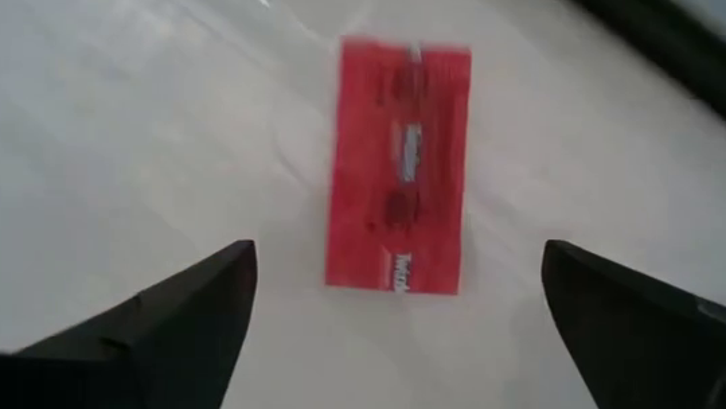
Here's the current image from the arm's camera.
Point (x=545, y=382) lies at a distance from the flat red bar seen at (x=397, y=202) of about 11.0 centimeters.
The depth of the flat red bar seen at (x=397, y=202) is 20.1 centimeters.
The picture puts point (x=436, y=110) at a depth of 20.6 centimeters.
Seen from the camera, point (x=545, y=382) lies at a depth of 20.6 centimeters.
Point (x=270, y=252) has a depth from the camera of 20.8 centimeters.
